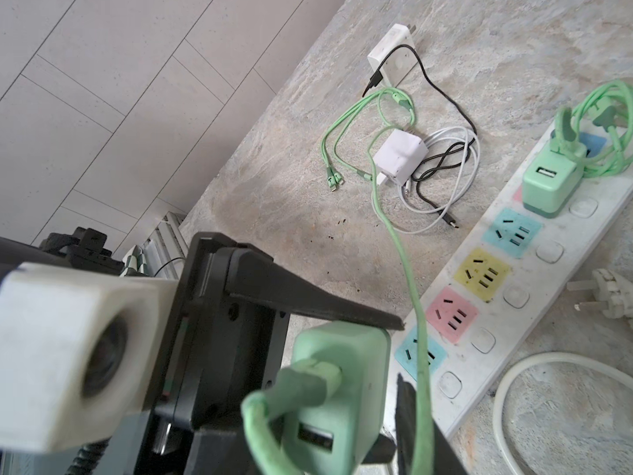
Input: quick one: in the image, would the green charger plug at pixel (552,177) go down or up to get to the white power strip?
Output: Down
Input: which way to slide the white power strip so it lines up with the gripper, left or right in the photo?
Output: Left
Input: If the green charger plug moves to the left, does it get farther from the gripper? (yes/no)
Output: No
